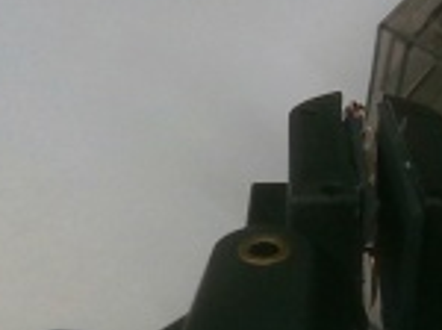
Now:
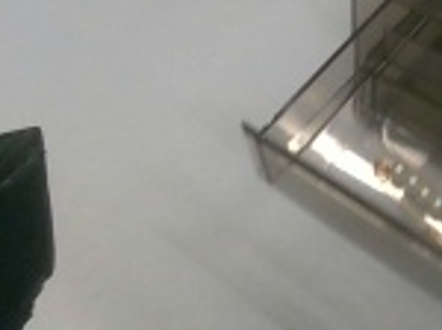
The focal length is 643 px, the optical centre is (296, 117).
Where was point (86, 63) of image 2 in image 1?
[79, 108]
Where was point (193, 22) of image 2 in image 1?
[188, 67]
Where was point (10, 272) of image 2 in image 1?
on the gripper
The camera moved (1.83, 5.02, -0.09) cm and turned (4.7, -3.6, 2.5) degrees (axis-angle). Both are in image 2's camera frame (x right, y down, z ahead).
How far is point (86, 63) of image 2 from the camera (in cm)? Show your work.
Same point in image 1: (79, 108)
Lens distortion: small
Without the rotation = (79, 108) rotated by (-4.7, 3.6, -2.5) degrees = (124, 169)
Shift in y = 169 - 63 = 106 px
Pixels from centre = 169 - 117 = 52 px
Depth = (focal length * move down - pixels from centre * move ahead) / shift = (643 * 5.02 - 52 * (-0.09)) / 106 = (3227.86 - (-4.68)) / 106 = 3232.54 / 106 = 30.5 cm
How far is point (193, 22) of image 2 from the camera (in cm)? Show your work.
Same point in image 1: (188, 67)
Lens distortion: small
Without the rotation = (188, 67) rotated by (-4.7, 3.6, -2.5) degrees = (229, 124)
Shift in y = 124 - 22 = 102 px
Pixels from centre = 124 - 117 = 7 px
Depth = (focal length * move down - pixels from centre * move ahead) / shift = (643 * 5.02 - 7 * (-0.09)) / 102 = (3227.86 - (-0.63)) / 102 = 3228.49 / 102 = 31.7 cm
